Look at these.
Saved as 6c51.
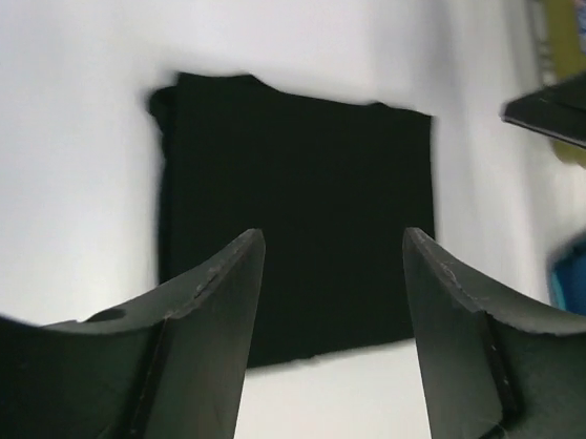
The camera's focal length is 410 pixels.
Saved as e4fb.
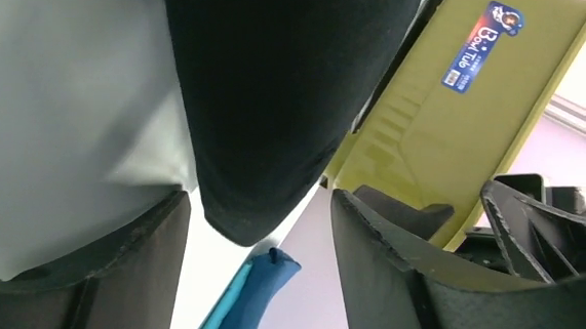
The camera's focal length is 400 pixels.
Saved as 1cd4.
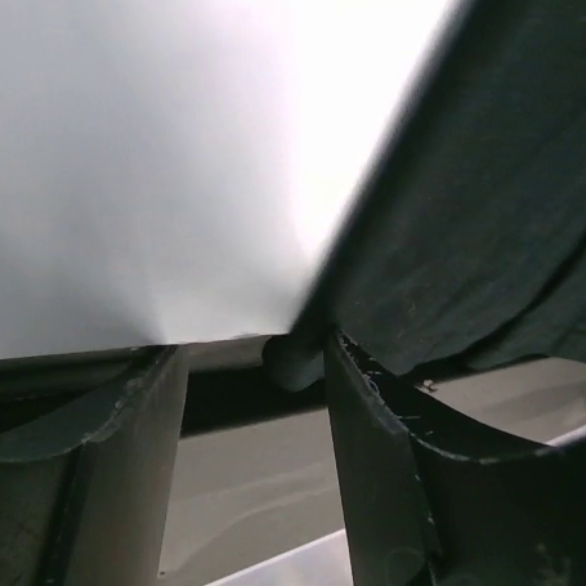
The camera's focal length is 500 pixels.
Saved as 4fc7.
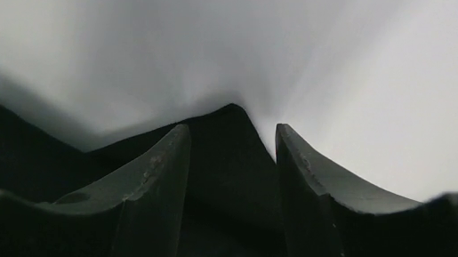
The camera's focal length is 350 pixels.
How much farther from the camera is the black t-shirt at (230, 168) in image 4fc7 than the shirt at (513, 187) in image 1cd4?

22 mm

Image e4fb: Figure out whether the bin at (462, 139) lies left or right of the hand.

right

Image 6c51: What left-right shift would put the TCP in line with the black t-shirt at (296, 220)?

left: 32 mm

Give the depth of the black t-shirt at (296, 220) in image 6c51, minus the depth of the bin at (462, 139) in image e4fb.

-85 mm

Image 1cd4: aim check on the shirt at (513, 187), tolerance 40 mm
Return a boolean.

false

